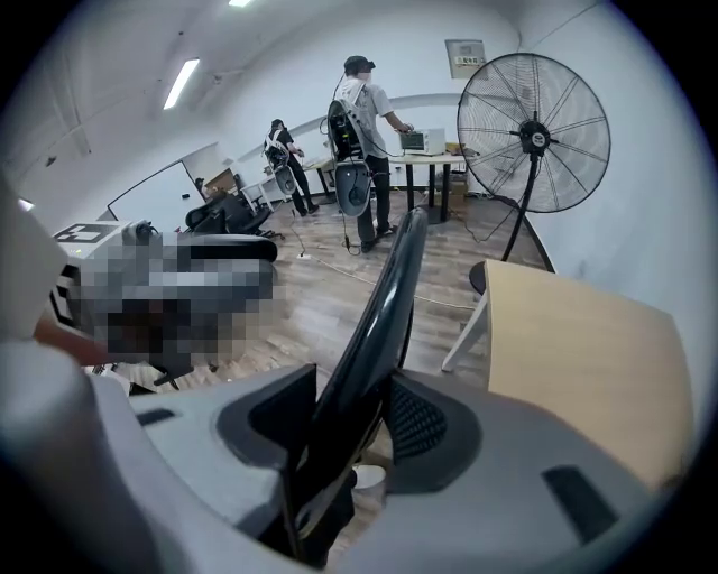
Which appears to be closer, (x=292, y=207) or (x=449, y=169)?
(x=449, y=169)

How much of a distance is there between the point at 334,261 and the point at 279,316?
79.2 cm

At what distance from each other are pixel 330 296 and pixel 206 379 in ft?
4.643

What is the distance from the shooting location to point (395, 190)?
2.788 meters

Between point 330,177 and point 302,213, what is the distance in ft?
2.886

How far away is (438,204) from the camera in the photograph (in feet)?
6.954

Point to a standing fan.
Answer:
(536, 135)

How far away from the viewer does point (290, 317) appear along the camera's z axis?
4.687 ft

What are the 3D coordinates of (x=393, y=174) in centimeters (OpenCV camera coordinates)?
(76.8, -197.7, 258.2)

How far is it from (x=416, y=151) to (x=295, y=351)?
2.237 metres

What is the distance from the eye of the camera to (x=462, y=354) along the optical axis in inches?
25.89

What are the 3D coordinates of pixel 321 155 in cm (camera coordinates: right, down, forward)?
(-52.3, -249.5, 269.4)

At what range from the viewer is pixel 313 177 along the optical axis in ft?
10.207

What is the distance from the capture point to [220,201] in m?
2.039

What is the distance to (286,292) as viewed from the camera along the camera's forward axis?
166.7 centimetres

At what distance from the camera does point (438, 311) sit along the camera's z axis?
3.725ft

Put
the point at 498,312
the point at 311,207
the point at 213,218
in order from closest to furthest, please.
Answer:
the point at 498,312
the point at 213,218
the point at 311,207

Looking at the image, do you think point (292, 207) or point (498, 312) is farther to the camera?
point (292, 207)
